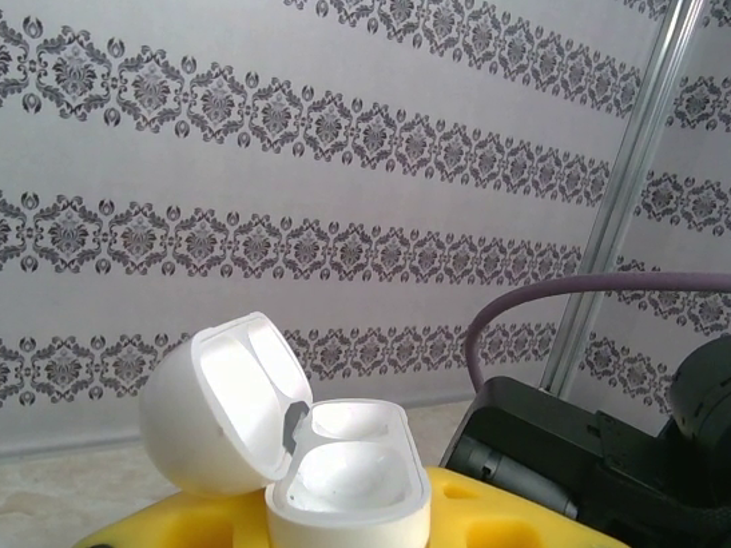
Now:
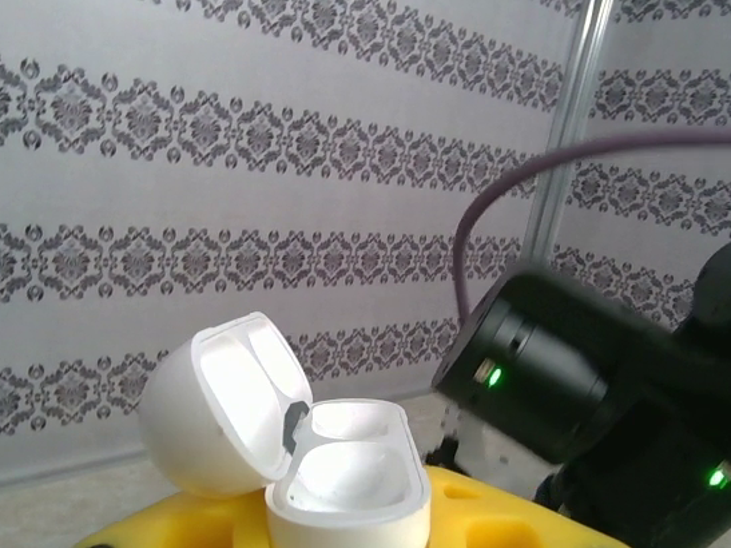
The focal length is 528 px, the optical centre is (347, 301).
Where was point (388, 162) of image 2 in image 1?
[453, 160]
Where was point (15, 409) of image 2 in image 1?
[76, 377]
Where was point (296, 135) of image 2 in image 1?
[363, 127]
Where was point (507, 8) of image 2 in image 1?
[587, 8]
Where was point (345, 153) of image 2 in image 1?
[411, 148]
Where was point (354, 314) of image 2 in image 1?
[407, 312]
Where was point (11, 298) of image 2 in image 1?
[80, 269]
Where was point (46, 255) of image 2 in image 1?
[115, 230]
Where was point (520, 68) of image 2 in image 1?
[596, 71]
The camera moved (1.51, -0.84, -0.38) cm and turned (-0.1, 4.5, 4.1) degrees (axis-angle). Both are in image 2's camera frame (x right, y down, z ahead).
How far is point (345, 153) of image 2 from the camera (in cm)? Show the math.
Same point in image 1: (411, 148)
Lens distortion: small
Without the rotation = (411, 148) rotated by (0.1, -4.5, -4.1) degrees = (358, 145)
Parallax in x = 358 - 345 = 13 px
Pixels from centre = 358 - 347 = 11 px
Depth = (focal length * move right - pixels from centre * move ahead) / parallax = (528 * 1.51 - 11 * (-0.38)) / 13 = (797.28 - (-4.18)) / 13 = 801.46 / 13 = 61.7 cm
